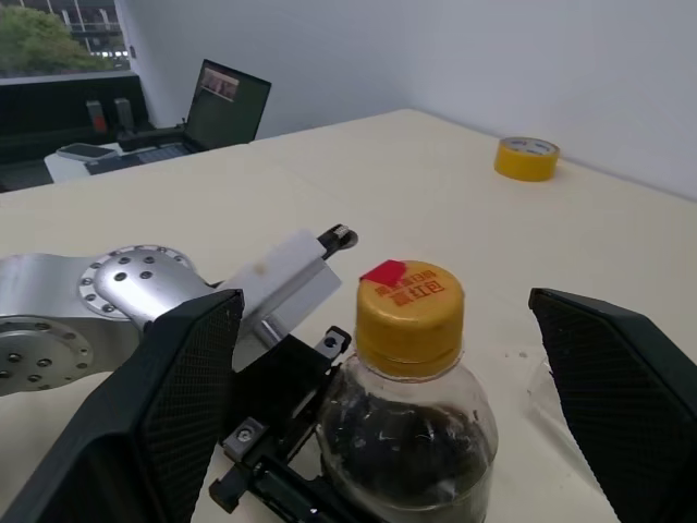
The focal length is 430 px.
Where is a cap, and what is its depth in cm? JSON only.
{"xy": [410, 316], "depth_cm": 10.0}
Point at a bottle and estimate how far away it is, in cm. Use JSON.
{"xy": [407, 436], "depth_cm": 12.2}
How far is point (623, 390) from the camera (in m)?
0.070
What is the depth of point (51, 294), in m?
0.201
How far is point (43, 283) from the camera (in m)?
0.205
